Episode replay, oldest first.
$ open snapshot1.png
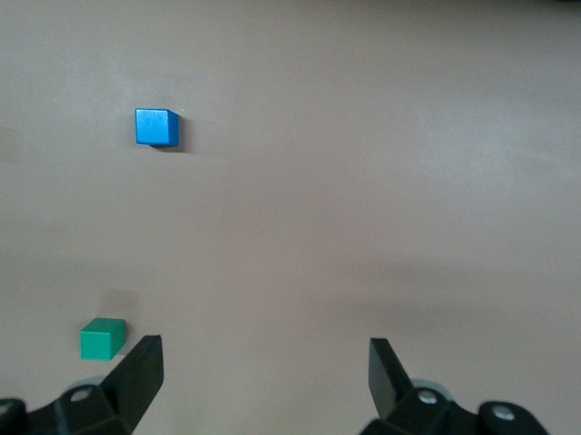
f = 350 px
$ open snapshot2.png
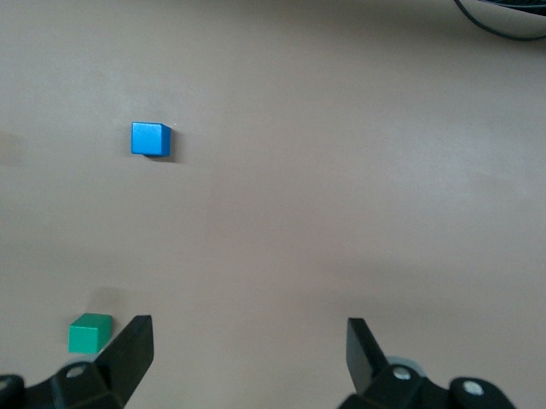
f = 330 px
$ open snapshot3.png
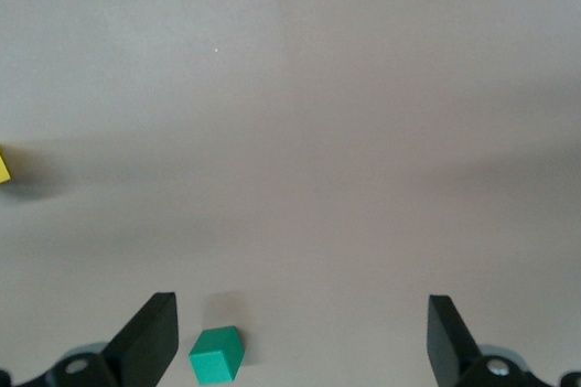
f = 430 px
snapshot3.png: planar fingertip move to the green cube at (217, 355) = Left by 14 cm / down by 24 cm
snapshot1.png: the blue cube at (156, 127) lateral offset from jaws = Left by 18 cm
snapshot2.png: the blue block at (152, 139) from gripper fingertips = 43 cm
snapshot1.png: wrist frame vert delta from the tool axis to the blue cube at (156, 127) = Up by 15 cm
